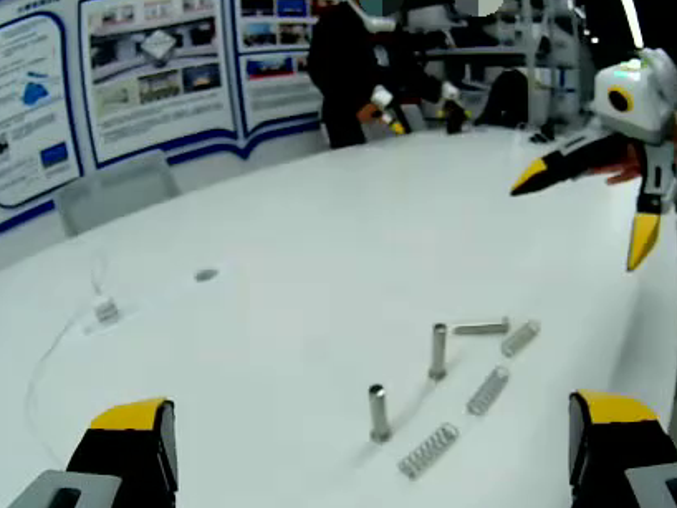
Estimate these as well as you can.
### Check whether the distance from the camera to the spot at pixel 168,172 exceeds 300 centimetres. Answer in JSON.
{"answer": false}

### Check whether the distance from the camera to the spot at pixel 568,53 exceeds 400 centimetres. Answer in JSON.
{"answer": false}

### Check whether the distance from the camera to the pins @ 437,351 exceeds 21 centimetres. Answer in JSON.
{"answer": true}

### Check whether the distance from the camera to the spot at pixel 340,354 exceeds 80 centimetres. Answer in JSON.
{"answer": false}

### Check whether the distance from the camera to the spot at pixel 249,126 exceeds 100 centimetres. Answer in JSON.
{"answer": true}

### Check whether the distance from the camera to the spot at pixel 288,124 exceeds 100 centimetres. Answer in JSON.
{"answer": true}

